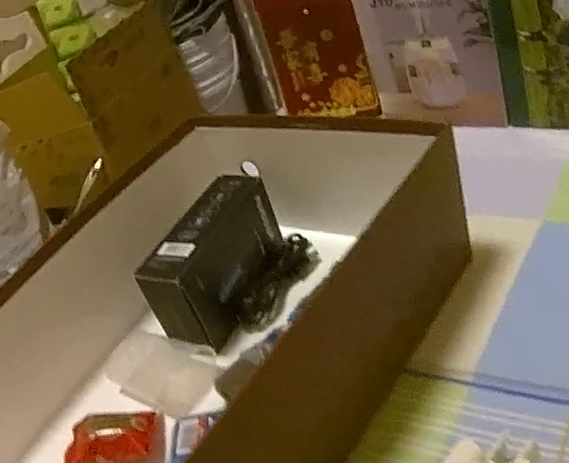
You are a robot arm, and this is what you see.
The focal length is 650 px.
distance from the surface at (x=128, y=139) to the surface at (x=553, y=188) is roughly 98.9 cm
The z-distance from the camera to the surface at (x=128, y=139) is 134.1 cm.
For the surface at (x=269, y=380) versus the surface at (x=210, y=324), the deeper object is the surface at (x=210, y=324).
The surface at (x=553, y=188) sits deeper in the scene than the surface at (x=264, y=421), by 23.3 cm.
